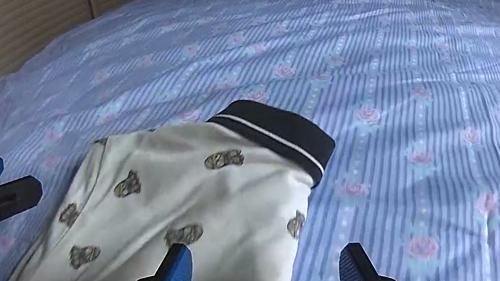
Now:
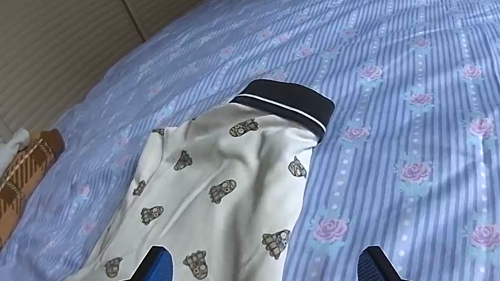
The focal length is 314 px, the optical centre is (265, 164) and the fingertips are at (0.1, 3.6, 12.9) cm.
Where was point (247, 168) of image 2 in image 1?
[225, 214]
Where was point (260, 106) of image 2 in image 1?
[249, 135]
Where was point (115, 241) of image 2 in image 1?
[34, 280]
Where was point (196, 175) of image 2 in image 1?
[150, 209]
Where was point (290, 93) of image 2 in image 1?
[289, 125]
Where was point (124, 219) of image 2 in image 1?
[48, 255]
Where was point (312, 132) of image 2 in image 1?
[312, 178]
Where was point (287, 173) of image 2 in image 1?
[285, 232]
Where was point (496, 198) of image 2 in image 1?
out of view
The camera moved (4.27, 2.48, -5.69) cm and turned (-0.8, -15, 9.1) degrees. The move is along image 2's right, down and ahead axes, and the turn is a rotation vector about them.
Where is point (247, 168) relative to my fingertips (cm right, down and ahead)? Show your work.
Match in image 1: (225, 214)
Lens distortion: small
With the camera's turn undone = (225, 214) rotated by (0.8, 15, -9.1) degrees = (315, 209)
Parallax in x = 315 − 247 = 68 px
Pixels from centre = 315 − 265 = 50 px
Depth = (focal length × move right − pixels from centre × move ahead) ÷ parallax = (314 × 4.27 − 50 × (-5.69)) ÷ 68 = (1340.78 − (-284.5)) ÷ 68 = 1625.28 ÷ 68 = 23.9 cm
Right of the camera = (x − centre x) × depth ÷ focal length = (247 − 265) × 23.9 ÷ 314 = -1.4 cm
Down from the camera = (y − centre y) × depth ÷ focal length = (168 − 164) × 23.9 ÷ 314 = 0.3 cm
Offset = (right, down, depth) − fingertips = (-1.4, 0.3, 23.9) − (0.1, 3.6, 12.9) = (-1.5, -3.3, 11.0) cm
Would closing now pinch that exact spot? no
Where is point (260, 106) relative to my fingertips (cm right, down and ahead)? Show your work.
Match in image 1: (249, 135)
Lens distortion: small
With the camera's turn undone = (249, 135) rotated by (0.8, 15, -9.1) degrees = (327, 126)
Parallax in x = 327 − 260 = 67 px
Pixels from centre = 327 − 265 = 62 px
Depth = (focal length × move right − pixels from centre × move ahead) ÷ parallax = (314 × 4.27 − 62 × (-5.69)) ÷ 67 = (1340.78 − (-352.78)) ÷ 67 = 1693.56 ÷ 67 = 25.3 cm
Right of the camera = (x − centre x) × depth ÷ focal length = (260 − 265) × 25.3 ÷ 314 = -0.4 cm
Down from the camera = (y − centre y) × depth ÷ focal length = (106 − 164) × 25.3 ÷ 314 = -4.7 cm
Offset = (right, down, depth) − fingertips = (-0.4, -4.7, 25.3) − (0.1, 3.6, 12.9) = (-0.5, -8.3, 12.4) cm
Would closing now pinch that exact spot? no
